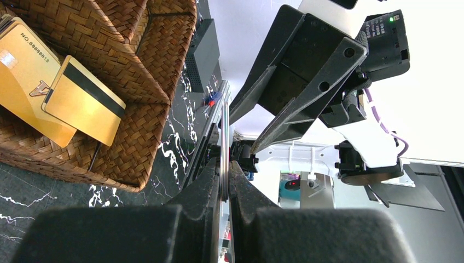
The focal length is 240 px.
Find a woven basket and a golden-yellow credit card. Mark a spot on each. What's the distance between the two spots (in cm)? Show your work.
Woven basket: at (126, 36), depth ≈ 20.0 cm
Golden-yellow credit card: at (81, 101), depth ≈ 21.7 cm
Gap across the image ≈ 7.2 cm
Depth gap = 21.7 − 20.0 = 1.7 cm
Distance = √(gap across the image² + depth gap²) = √(7.2² + 1.7²) = 7.4 cm
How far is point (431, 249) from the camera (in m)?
2.387
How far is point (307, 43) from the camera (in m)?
0.220
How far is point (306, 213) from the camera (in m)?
0.033
